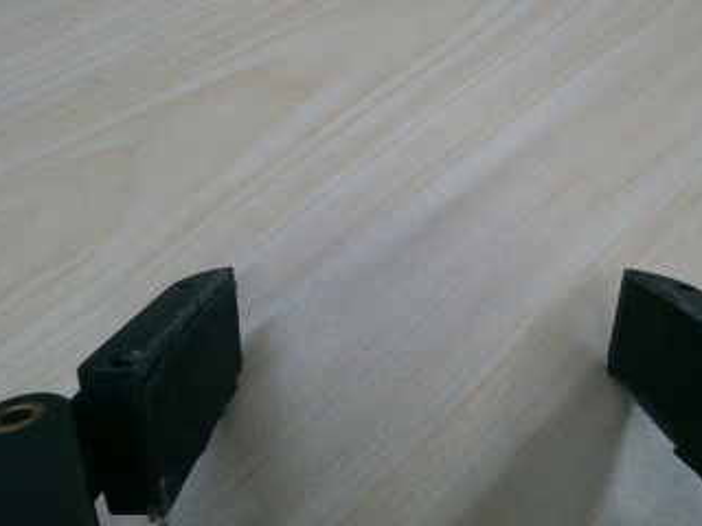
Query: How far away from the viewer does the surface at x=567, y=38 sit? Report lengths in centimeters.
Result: roughly 15.3cm
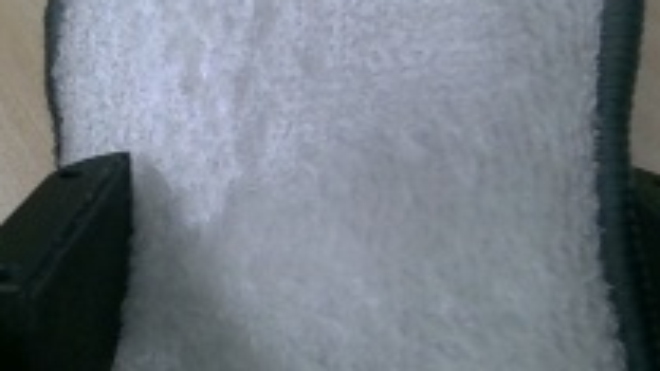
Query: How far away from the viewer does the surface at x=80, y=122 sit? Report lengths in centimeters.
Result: roughly 9.7cm
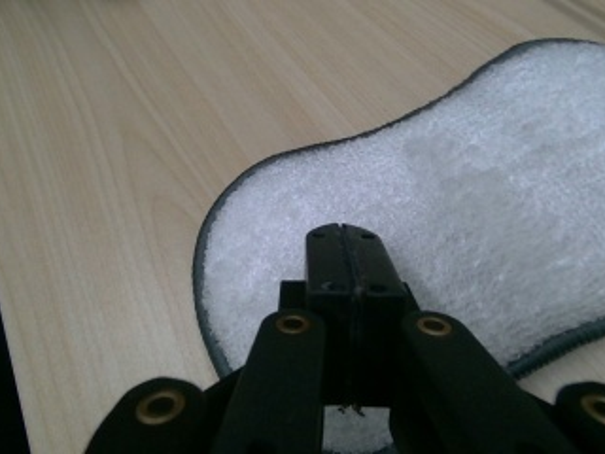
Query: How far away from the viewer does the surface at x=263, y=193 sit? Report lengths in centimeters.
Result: roughly 15.3cm
